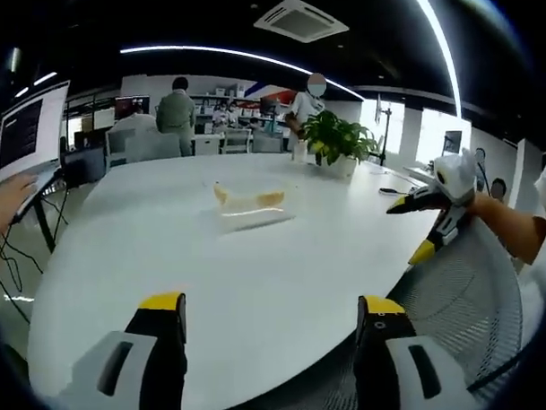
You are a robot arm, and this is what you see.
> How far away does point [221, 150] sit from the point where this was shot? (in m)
3.059
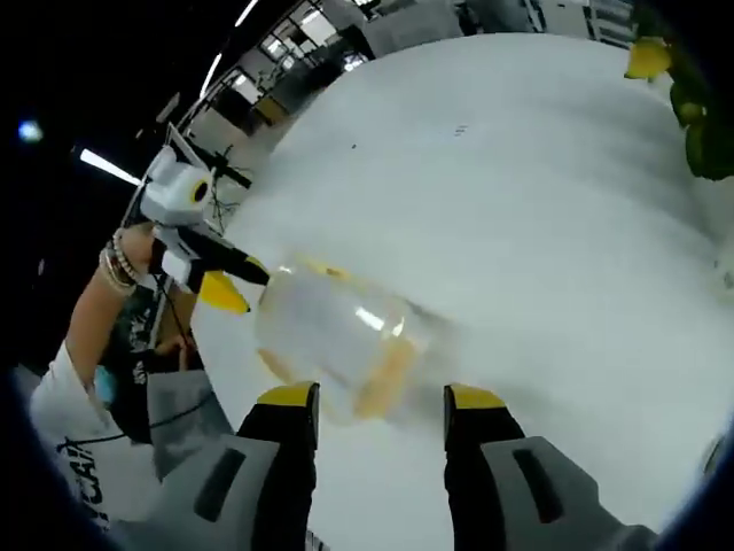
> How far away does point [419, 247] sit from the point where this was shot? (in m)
0.258
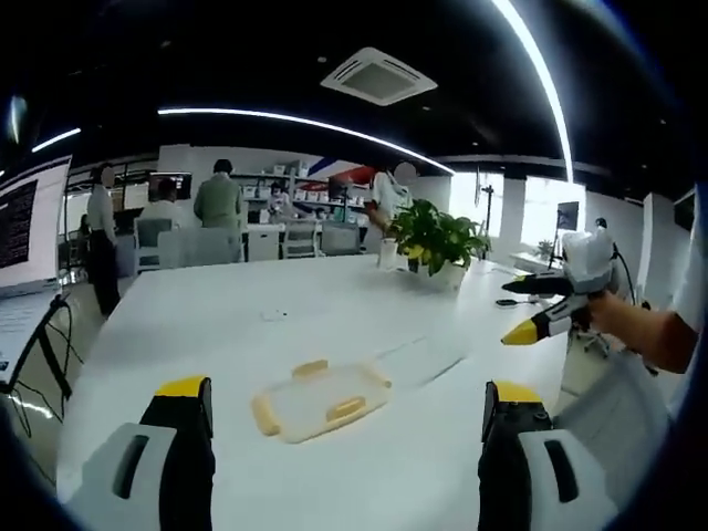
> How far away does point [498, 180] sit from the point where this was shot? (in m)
4.759
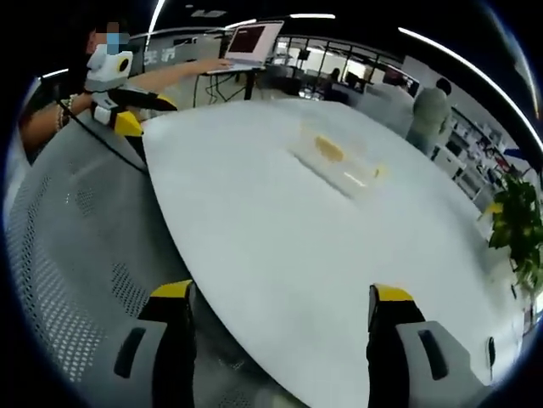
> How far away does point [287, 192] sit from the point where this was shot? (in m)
0.288
